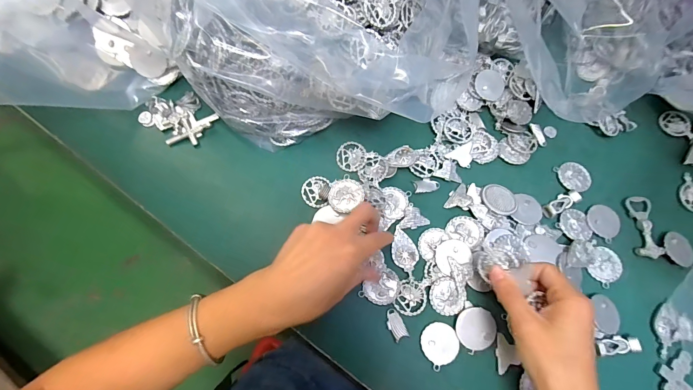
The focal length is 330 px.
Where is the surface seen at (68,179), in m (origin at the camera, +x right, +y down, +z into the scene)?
(-0.897, -0.049, 1.077)

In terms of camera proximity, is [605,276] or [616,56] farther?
[616,56]

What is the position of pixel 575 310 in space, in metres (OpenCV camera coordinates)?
(0.176, 0.088, 0.256)

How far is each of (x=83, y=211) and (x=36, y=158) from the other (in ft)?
0.919

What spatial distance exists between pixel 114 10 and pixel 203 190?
0.219 meters

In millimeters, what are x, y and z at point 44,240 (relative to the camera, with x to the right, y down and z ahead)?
(-934, 142, 1033)

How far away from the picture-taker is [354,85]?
0.331m

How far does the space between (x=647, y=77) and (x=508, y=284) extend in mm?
328

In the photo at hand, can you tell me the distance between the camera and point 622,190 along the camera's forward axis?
384mm

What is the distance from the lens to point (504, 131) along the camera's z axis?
0.398 meters

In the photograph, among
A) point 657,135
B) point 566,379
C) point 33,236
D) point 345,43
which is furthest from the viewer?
point 33,236

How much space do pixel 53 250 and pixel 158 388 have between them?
1.055 metres

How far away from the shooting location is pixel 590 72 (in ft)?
1.384

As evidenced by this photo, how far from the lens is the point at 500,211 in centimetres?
35.9

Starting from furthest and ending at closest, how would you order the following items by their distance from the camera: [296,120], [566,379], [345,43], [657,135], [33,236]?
[33,236], [657,135], [296,120], [345,43], [566,379]

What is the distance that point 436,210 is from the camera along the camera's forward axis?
0.370 m

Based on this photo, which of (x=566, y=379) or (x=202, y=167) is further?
(x=202, y=167)

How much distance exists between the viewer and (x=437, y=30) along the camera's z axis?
375mm

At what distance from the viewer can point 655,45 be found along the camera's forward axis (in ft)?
1.243

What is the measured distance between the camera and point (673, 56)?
1.310ft

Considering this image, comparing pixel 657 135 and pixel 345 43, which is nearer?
pixel 345 43

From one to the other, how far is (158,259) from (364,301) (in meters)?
0.940

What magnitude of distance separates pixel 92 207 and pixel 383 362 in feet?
3.653
